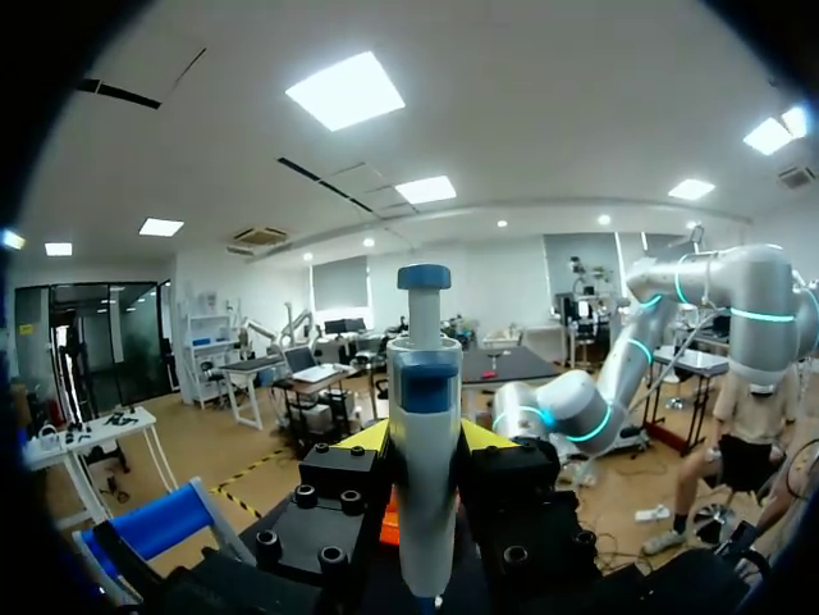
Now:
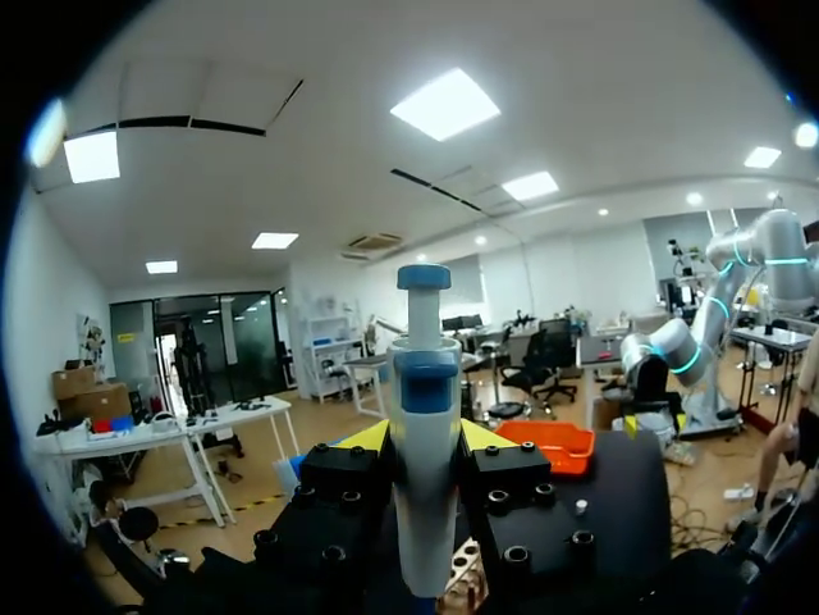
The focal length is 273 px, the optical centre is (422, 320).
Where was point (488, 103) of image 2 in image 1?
[393, 94]
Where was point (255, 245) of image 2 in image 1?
[142, 231]
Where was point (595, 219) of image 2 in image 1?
[493, 230]
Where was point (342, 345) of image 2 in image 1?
[222, 346]
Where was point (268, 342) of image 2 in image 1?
[153, 339]
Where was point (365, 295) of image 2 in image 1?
[248, 293]
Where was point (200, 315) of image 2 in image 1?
[94, 305]
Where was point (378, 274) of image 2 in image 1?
[262, 272]
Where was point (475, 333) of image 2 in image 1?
[357, 338]
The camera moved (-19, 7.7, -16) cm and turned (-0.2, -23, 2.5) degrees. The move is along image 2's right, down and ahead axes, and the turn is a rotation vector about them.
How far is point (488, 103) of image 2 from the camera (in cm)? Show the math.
In image 1: (393, 94)
Lens distortion: too large to triangulate
Estimated depth: about 138.3 cm
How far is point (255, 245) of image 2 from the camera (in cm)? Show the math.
In image 1: (142, 231)
Lens distortion: too large to triangulate
Estimated depth: about 334.3 cm
